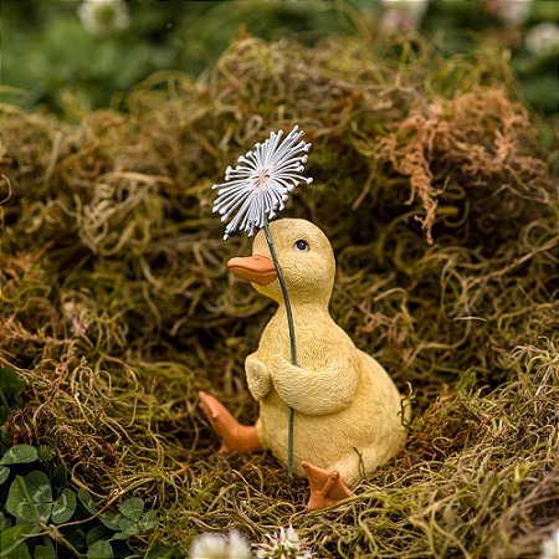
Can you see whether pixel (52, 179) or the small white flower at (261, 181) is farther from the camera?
pixel (52, 179)
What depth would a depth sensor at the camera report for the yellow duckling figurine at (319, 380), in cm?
about 47.8 cm
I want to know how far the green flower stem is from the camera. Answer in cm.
about 48.6 cm
